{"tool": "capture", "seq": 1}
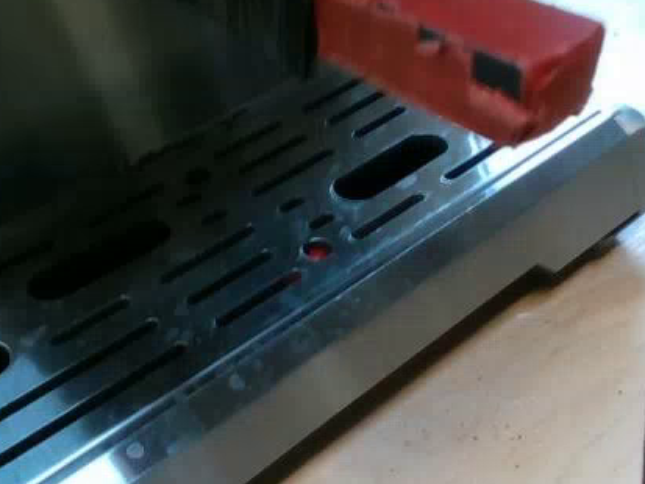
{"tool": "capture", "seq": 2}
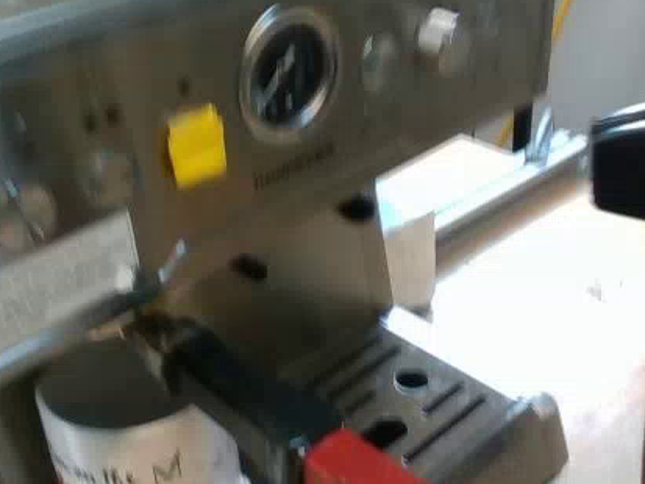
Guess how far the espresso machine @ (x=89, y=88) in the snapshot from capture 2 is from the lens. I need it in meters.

0.267

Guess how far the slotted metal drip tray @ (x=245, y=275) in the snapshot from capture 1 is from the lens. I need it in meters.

0.319

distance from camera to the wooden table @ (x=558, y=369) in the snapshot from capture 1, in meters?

0.356

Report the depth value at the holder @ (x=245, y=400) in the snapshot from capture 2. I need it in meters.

0.310

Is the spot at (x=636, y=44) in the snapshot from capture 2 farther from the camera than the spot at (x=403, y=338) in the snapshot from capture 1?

yes

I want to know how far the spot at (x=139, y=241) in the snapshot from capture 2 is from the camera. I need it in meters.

0.301

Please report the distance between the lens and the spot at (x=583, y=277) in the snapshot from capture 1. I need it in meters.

0.396

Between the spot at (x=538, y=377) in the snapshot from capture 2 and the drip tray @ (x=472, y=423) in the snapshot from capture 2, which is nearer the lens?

drip tray @ (x=472, y=423) in the snapshot from capture 2

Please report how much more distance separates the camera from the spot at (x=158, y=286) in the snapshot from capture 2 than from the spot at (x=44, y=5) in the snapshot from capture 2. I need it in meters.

0.057

